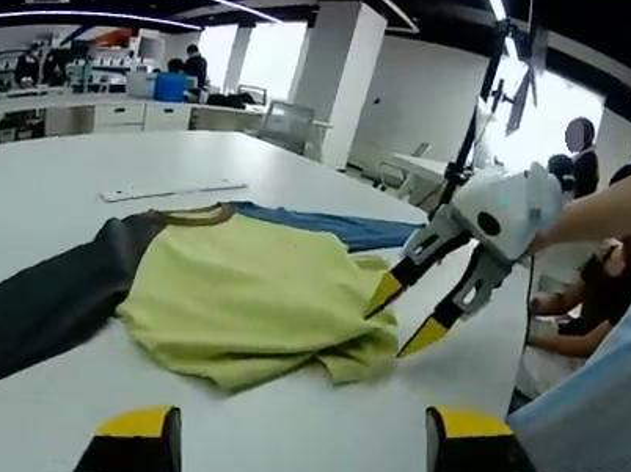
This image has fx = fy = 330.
### How far off is the spot at (164, 33) from the spot at (427, 71) in meters?
5.50 meters

### How far into the scene is the spot at (62, 98), counting from the camera in meters?
1.97 meters

### Between the spot at (62, 98) and the spot at (386, 110), how far is it in meters?
4.56 meters

### what depth is the spot at (247, 32) at
Answer in meters.
5.53 meters

### What's the 3D distance the spot at (314, 33) to the spot at (247, 32) in meters?
2.12 meters

